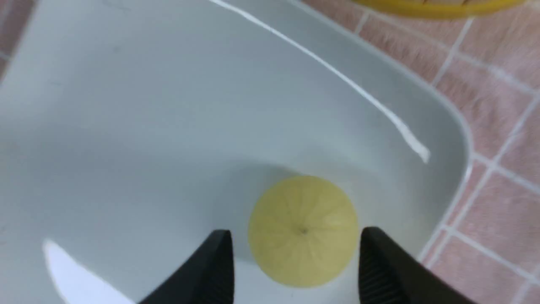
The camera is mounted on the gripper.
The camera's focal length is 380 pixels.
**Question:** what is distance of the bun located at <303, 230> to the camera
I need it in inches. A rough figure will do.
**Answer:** That's 7 in.

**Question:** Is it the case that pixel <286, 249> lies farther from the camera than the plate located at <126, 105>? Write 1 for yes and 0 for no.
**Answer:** 0

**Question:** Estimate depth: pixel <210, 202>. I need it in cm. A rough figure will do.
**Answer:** It's about 23 cm away.

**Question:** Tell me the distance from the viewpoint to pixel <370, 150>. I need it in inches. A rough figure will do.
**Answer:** Pixel <370, 150> sits about 8 in away.

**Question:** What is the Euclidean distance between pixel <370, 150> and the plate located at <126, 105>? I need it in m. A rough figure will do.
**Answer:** About 0.15 m.

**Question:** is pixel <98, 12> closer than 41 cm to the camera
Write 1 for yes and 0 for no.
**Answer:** 1

